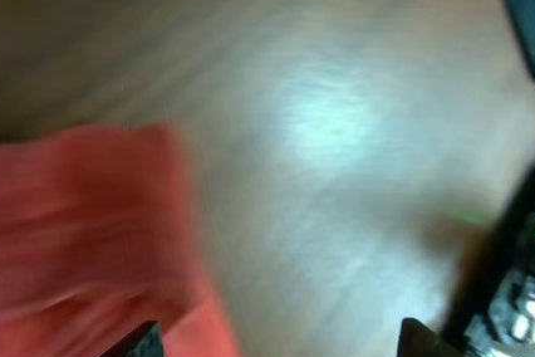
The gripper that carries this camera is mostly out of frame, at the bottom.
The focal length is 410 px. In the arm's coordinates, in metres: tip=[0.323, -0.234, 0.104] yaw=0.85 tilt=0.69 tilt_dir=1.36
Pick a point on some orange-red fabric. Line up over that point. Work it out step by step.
Orange-red fabric: at (40, 257)
Spot straight below the gripper: (135, 239)
Gap right in the image ≈ -0.039 m
Gap up in the image ≈ -0.002 m
Image right, in the arm's axes = (cos(yaw), sin(yaw)) = (cos(0.85), sin(0.85)) = (0.660, 0.751)
Image up, in the arm's axes = (-sin(yaw), cos(yaw)) = (-0.751, 0.660)
Move = gap right * image right + gap up * image up = -0.039 * (0.660, 0.751) + (-0.002) * (-0.751, 0.660) = (-0.024, -0.031) m
Goal = tip + move = (0.323, -0.234) + (-0.024, -0.031) = (0.299, -0.265) m
Length of the move = sqrt((-0.024)^2 + (-0.031)^2) = 0.039 m
Lined up before the move (within 0.02 m)? 0.039 >= 0.02, so no
